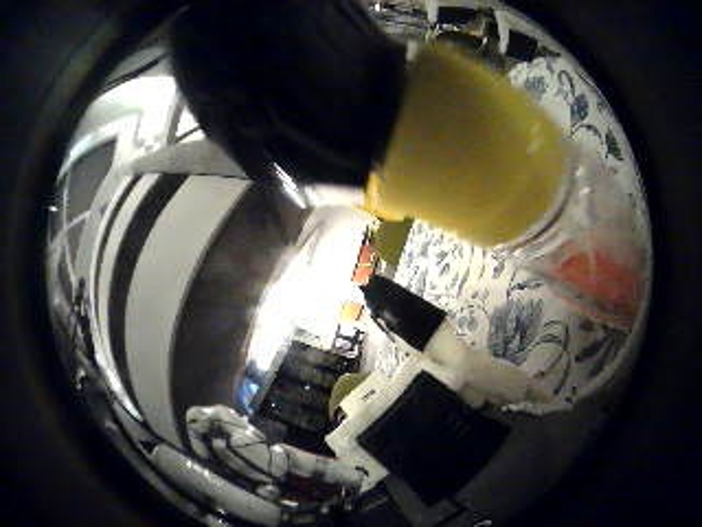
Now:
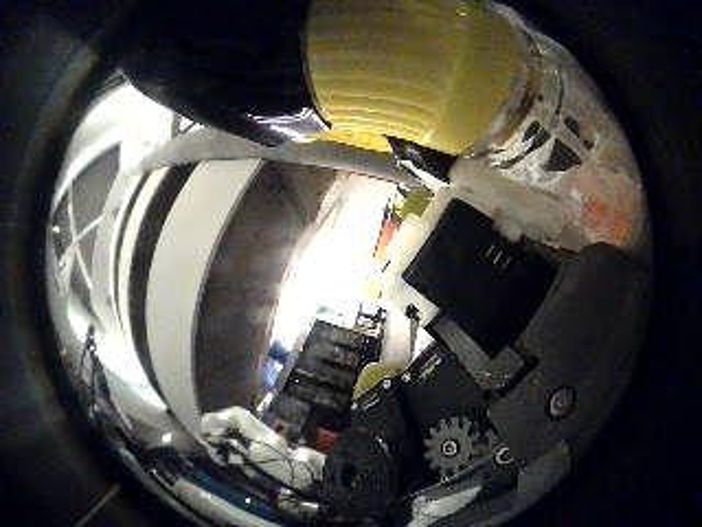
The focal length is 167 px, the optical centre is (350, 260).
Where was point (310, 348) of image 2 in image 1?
[287, 368]
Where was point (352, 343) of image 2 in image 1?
[330, 365]
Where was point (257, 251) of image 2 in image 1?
[240, 267]
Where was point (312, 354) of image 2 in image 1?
[289, 375]
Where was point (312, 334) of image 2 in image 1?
[289, 355]
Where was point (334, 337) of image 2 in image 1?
[312, 358]
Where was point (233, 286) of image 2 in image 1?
[214, 300]
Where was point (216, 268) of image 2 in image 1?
[199, 281]
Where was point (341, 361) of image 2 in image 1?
[318, 382]
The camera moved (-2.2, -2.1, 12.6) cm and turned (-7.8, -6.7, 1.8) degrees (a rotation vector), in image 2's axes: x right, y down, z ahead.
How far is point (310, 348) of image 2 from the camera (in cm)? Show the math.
Same point in image 1: (287, 368)
Lens distortion: too large to triangulate
Depth ≈ 365.1 cm
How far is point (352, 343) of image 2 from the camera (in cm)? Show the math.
Same point in image 1: (330, 365)
Lens distortion: too large to triangulate
Depth ≈ 387.1 cm
